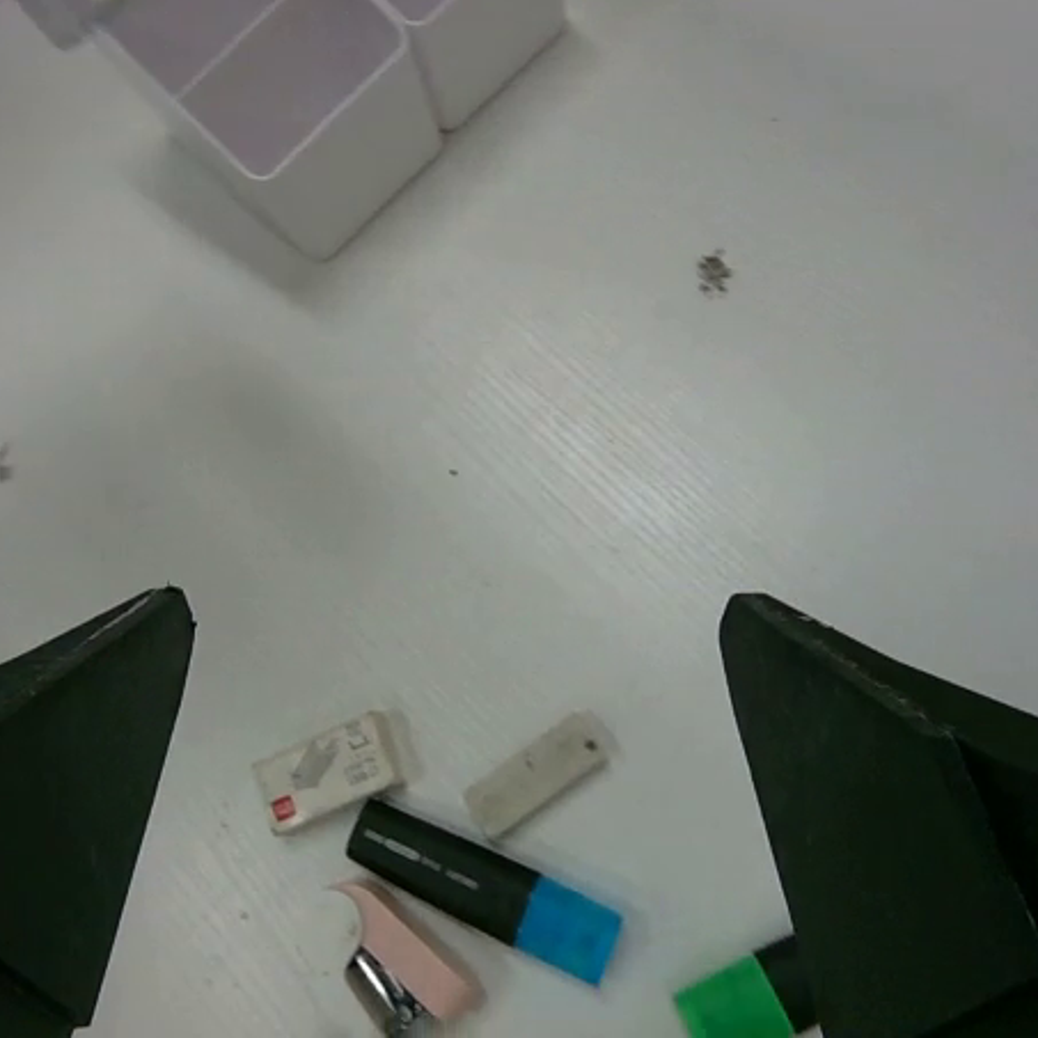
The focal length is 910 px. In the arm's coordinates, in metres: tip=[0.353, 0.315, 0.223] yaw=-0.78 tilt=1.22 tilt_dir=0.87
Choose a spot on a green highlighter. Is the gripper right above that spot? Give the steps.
Green highlighter: at (757, 997)
Where the gripper would land: (572, 727)
Gap right in the image ≈ 0.058 m
Gap up in the image ≈ -0.089 m
Image right, in the arm's axes = (cos(yaw), sin(yaw)) = (cos(-0.78), sin(-0.78)) = (0.711, -0.703)
Image up, in the arm's axes = (-sin(yaw), cos(yaw)) = (0.703, 0.711)
Move = gap right · image right + gap up · image up = 0.058 · (0.711, -0.703) + (-0.089) · (0.703, 0.711) = (-0.021, -0.104) m
New position = tip + move = (0.353, 0.315) + (-0.021, -0.104) = (0.332, 0.211) m
Length of the move = √((-0.021)² + (-0.104)²) = 0.106 m
Lined up (within 0.02 m)? 0.106 ≥ 0.02, so no
